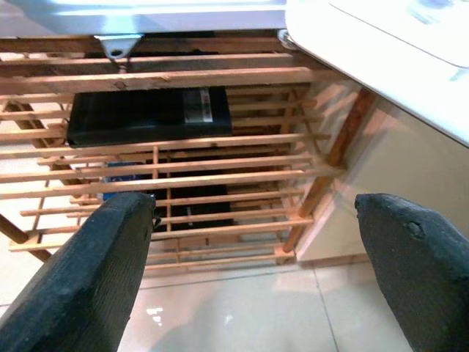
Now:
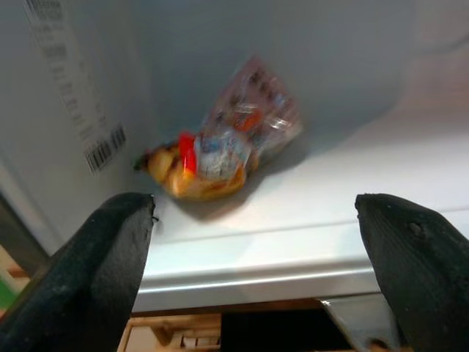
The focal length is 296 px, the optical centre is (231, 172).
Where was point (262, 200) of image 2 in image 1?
out of view
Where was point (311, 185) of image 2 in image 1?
out of view
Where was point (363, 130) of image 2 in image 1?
out of view
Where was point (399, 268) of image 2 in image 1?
on the gripper
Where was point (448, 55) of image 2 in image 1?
out of view
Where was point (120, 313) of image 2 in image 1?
on the gripper
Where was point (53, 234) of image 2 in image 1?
out of view
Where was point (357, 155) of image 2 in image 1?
out of view
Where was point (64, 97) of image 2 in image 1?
out of view
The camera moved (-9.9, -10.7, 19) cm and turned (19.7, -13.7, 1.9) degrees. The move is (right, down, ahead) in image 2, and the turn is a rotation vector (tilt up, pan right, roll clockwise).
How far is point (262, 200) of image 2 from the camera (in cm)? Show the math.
Match in image 1: out of view, so can't triangulate
Depth by eye ≈ 22.0 cm
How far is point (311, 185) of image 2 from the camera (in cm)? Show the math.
Match in image 1: out of view, so can't triangulate
Depth by eye ≈ 22.7 cm
